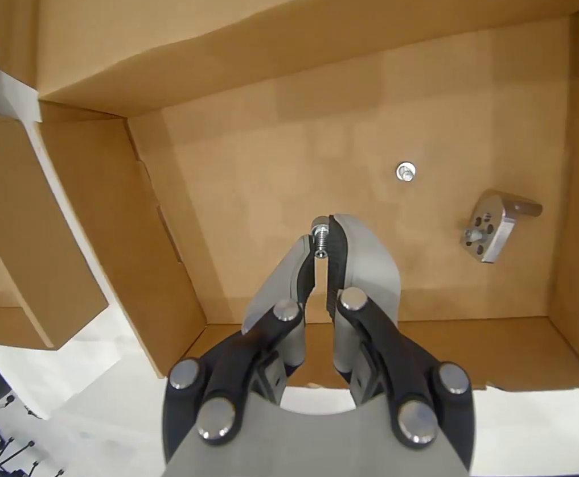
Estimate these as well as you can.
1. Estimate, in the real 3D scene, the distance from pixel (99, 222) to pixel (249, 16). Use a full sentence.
In the real scene, pixel (99, 222) and pixel (249, 16) are separated by 16.3 centimeters, point to point.
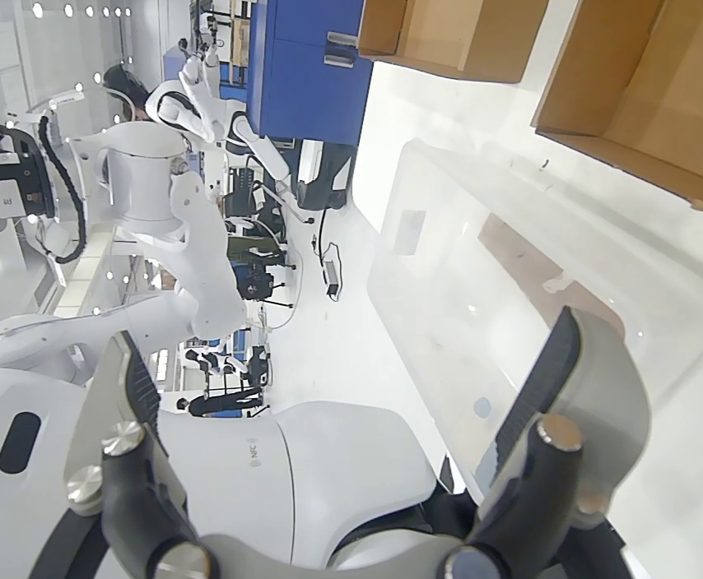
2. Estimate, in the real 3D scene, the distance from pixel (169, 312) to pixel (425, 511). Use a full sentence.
In the real scene, pixel (169, 312) and pixel (425, 511) are separated by 42.8 centimeters, point to point.
